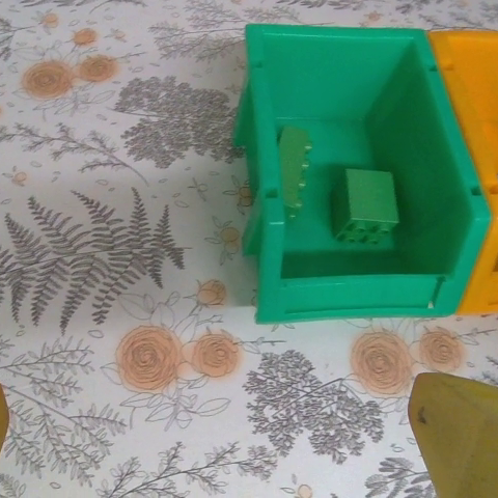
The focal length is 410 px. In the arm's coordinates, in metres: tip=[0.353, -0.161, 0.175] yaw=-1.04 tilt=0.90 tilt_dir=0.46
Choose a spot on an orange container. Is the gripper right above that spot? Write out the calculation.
Orange container: at (482, 66)
Where the gripper would land: (182, 423)
Error right in the picture ≈ 0.207 m
Error up in the picture ≈ 0.225 m
Picture right, in the arm's axes = (cos(yaw), sin(yaw)) = (cos(-1.04), sin(-1.04)) = (0.506, -0.862)
Picture up, in the arm's axes = (-sin(yaw), cos(yaw)) = (0.862, 0.506)
Move = error right * picture right + error up * picture up = 0.207 * (0.506, -0.862) + 0.225 * (0.862, 0.506) = (0.299, -0.065) m
Target = tip + move = (0.353, -0.161) + (0.299, -0.065) = (0.652, -0.226) m
Distance to move = sqrt(0.299^2 + (-0.065)^2) = 0.306 m
Lined up (within 0.02 m)? 0.306 >= 0.02, so no
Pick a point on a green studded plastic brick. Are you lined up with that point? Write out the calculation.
Green studded plastic brick: at (365, 213)
Where the gripper would land: (182, 423)
Error right in the picture ≈ 0.115 m
Error up in the picture ≈ 0.121 m
Picture right, in the arm's axes = (cos(yaw), sin(yaw)) = (cos(-1.04), sin(-1.04)) = (0.506, -0.862)
Picture up, in the arm's axes = (-sin(yaw), cos(yaw)) = (0.862, 0.506)
Move = error right * picture right + error up * picture up = 0.115 * (0.506, -0.862) + 0.121 * (0.862, 0.506) = (0.162, -0.038) m
Target = tip + move = (0.353, -0.161) + (0.162, -0.038) = (0.515, -0.199) m
Distance to move = sqrt(0.162^2 + (-0.038)^2) = 0.166 m
Lined up (within 0.02 m)? 0.166 >= 0.02, so no
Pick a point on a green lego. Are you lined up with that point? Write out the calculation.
Green lego: at (294, 139)
Where the gripper would land: (182, 423)
Error right in the picture ≈ 0.074 m
Error up in the picture ≈ 0.177 m
Picture right, in the arm's axes = (cos(yaw), sin(yaw)) = (cos(-1.04), sin(-1.04)) = (0.506, -0.862)
Picture up, in the arm's axes = (-sin(yaw), cos(yaw)) = (0.862, 0.506)
Move = error right * picture right + error up * picture up = 0.074 * (0.506, -0.862) + 0.177 * (0.862, 0.506) = (0.190, 0.026) m
Target = tip + move = (0.353, -0.161) + (0.190, 0.026) = (0.543, -0.135) m
Distance to move = sqrt(0.190^2 + 0.026^2) = 0.192 m
Lined up (within 0.02 m)? 0.192 >= 0.02, so no
